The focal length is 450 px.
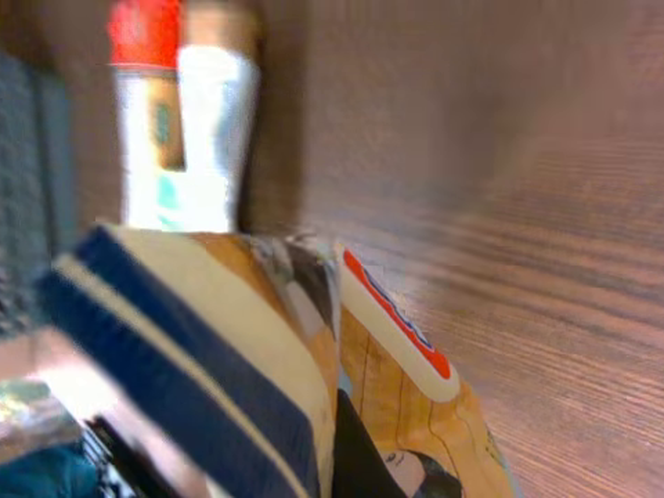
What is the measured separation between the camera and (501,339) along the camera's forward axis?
8.34 inches

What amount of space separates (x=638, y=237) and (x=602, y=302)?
2.9 centimetres

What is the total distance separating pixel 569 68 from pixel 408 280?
120 millimetres

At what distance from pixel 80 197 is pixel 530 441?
571 mm

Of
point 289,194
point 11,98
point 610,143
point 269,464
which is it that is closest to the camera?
point 269,464

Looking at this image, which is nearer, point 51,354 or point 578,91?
point 578,91

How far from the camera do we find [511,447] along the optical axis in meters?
0.215

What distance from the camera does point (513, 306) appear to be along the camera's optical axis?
20.6 cm

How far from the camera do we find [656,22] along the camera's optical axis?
0.160 m

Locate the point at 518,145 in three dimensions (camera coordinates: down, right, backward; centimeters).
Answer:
(-4.5, 8.0, -19.7)

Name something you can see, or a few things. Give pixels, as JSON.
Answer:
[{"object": "bag", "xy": [220, 345]}]

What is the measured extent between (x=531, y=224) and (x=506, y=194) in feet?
0.056

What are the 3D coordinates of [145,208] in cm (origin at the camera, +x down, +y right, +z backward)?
(-3.4, -15.3, -36.3)

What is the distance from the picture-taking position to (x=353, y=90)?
0.253 meters

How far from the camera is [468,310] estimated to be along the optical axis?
221mm

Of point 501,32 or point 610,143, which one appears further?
point 501,32

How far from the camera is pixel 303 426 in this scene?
0.071 m

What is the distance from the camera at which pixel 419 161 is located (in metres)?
0.230
